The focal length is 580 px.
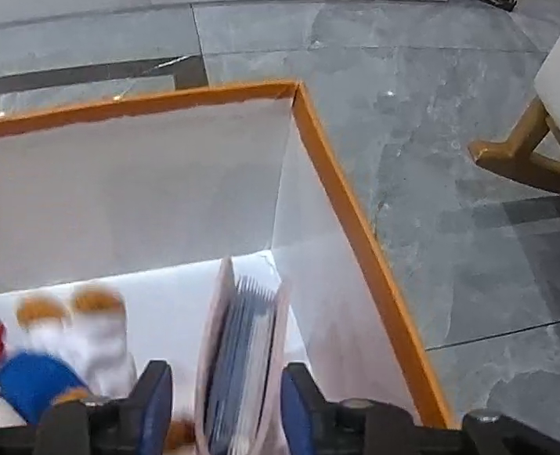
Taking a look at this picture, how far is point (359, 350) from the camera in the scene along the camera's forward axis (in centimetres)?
20.4

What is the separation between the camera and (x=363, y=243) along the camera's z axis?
0.615ft

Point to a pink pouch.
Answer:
(240, 391)

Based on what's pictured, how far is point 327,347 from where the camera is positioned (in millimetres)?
240

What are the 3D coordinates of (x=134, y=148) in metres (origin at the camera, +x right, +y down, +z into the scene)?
(-0.058, -0.032, 0.230)

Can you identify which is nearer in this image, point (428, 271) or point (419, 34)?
point (428, 271)

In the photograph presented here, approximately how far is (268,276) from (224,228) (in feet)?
0.118

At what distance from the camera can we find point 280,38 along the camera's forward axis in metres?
1.142

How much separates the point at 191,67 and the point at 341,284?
0.922 m

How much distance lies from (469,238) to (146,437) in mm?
831

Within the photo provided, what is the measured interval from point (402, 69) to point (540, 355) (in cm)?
62.2

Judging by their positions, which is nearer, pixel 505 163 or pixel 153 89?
pixel 505 163

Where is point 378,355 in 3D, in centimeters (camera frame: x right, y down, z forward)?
(3.2, 4.1, 18.6)

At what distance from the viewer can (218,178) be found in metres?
0.257

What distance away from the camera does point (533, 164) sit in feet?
2.740

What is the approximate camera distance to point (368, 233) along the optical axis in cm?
18.4

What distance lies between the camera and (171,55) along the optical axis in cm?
107.6

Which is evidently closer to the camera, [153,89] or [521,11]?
[153,89]
